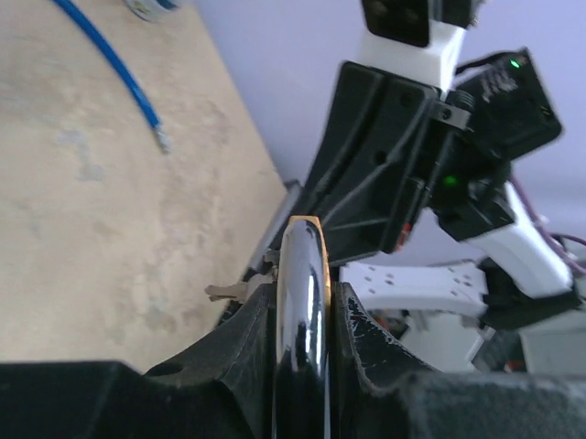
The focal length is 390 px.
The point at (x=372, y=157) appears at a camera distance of 20.3 cm.
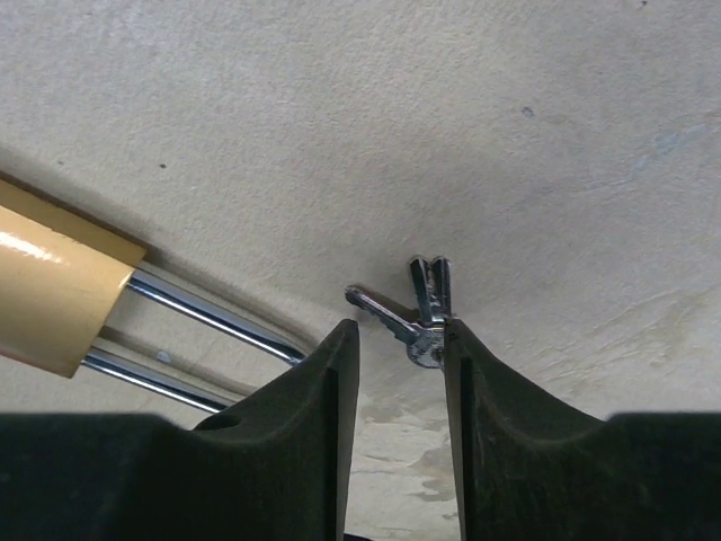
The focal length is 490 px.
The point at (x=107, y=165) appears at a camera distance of 12.8 cm.
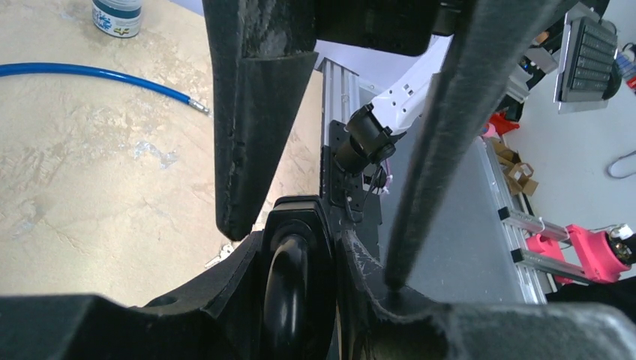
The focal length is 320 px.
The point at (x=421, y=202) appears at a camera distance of 6.8 cm.
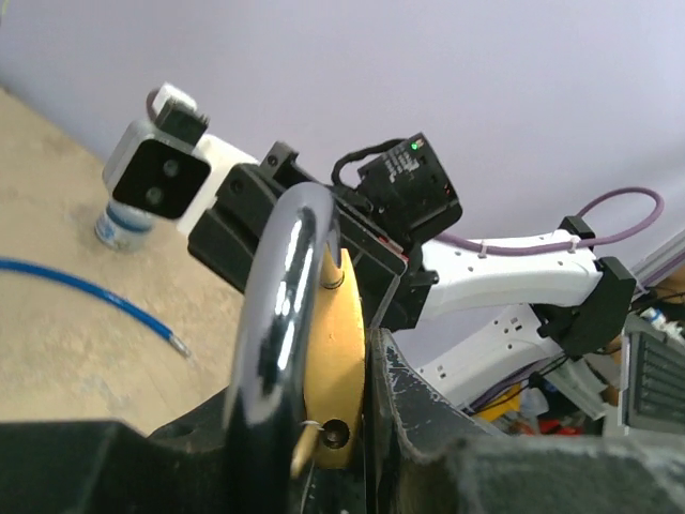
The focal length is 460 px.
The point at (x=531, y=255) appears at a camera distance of 42.7 cm.
